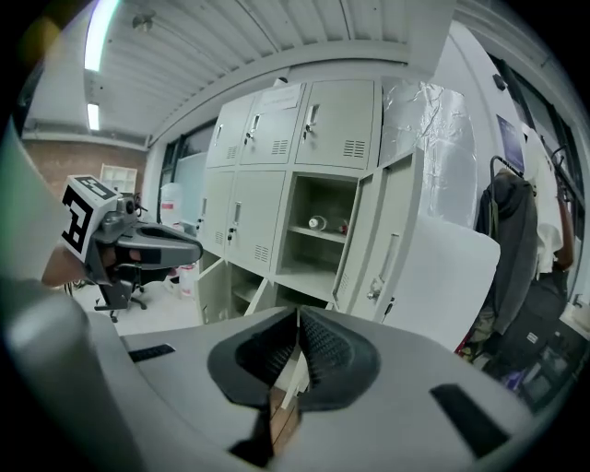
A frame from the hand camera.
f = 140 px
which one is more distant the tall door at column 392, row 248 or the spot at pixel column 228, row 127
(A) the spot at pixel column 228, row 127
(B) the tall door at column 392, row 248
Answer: (A) the spot at pixel column 228, row 127
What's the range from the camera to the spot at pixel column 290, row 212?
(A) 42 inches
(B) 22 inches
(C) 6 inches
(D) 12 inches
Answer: (B) 22 inches
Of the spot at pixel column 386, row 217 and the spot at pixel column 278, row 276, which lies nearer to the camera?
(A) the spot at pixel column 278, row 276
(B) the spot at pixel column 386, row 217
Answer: (B) the spot at pixel column 386, row 217
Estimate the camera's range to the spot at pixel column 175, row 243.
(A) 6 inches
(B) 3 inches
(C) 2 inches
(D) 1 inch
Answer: (A) 6 inches
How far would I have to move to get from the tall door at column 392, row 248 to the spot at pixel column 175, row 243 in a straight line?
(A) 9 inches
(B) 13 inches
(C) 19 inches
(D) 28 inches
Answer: (B) 13 inches
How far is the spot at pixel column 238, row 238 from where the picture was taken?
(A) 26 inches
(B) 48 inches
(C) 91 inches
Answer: (A) 26 inches
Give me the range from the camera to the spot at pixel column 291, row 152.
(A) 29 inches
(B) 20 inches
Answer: (B) 20 inches
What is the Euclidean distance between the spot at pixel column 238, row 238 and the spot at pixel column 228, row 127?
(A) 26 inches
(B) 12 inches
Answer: (A) 26 inches
